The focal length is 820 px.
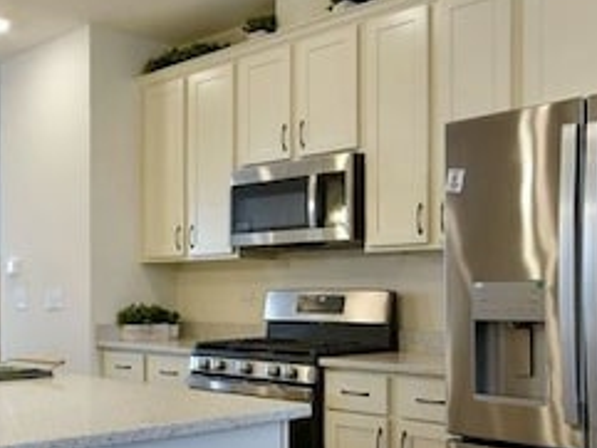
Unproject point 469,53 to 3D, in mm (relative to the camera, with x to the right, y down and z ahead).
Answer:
(627, -653, 3485)

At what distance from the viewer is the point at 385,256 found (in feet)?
13.1

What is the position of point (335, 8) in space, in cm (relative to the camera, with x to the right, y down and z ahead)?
(14, -96, 390)

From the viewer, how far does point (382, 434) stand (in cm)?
331

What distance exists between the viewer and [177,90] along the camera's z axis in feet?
14.7

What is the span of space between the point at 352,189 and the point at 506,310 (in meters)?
1.16

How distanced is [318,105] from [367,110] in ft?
0.87

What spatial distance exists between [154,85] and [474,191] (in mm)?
2280

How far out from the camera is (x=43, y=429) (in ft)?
4.88

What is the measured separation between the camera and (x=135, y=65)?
468 centimetres

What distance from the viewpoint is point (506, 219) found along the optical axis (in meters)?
2.81

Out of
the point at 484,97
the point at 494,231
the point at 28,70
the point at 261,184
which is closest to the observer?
the point at 494,231

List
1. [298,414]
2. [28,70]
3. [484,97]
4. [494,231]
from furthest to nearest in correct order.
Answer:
[28,70], [484,97], [494,231], [298,414]

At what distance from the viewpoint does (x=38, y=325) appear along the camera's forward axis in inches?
182

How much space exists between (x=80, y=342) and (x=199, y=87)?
4.98ft

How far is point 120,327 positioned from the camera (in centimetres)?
435

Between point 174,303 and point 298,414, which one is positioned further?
point 174,303

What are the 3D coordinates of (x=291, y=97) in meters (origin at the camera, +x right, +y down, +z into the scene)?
(-0.06, -0.59, 4.02)

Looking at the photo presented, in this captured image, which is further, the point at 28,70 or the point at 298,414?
the point at 28,70

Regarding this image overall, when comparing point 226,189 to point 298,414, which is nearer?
point 298,414

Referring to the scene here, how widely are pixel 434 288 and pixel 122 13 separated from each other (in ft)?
6.93

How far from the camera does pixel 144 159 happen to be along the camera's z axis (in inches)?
182

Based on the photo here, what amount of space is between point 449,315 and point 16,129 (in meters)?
3.07
